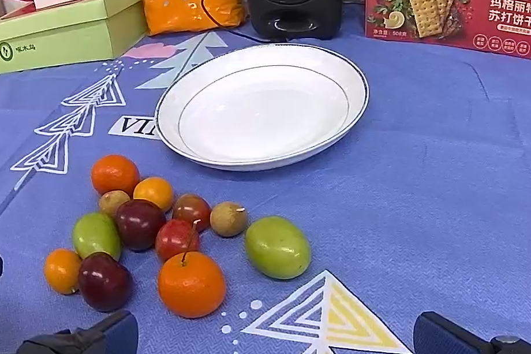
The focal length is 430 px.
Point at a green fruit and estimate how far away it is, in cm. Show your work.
Location: (278, 246)
Endpoints: (254, 221), (300, 275)
Size in pixels = sqrt((300 - 254)**2 + (275 - 221)**2) = 71 px
True size ~ 4.4 cm
Depth = focal length * true size / size in pixels = 430 * 4.4 / 71 = 26.6 cm
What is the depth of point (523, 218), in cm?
28.6
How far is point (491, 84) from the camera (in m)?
0.407
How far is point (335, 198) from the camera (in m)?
0.322
